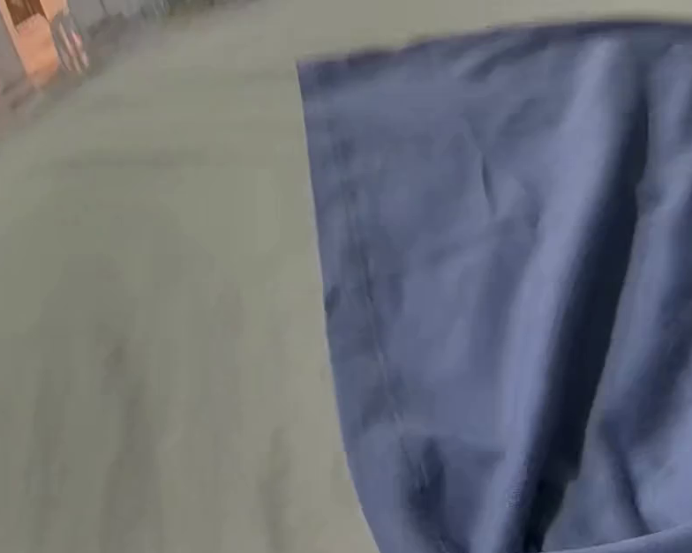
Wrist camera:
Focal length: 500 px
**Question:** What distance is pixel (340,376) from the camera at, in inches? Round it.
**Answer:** 7 inches

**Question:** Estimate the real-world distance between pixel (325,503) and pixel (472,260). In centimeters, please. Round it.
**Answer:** 11 centimeters

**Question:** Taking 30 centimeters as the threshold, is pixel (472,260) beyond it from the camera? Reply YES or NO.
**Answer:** NO

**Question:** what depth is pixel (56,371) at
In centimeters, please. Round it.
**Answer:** 25 centimeters

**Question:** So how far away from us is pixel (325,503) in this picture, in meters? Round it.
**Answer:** 0.16 meters

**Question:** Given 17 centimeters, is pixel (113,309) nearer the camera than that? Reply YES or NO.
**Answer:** NO

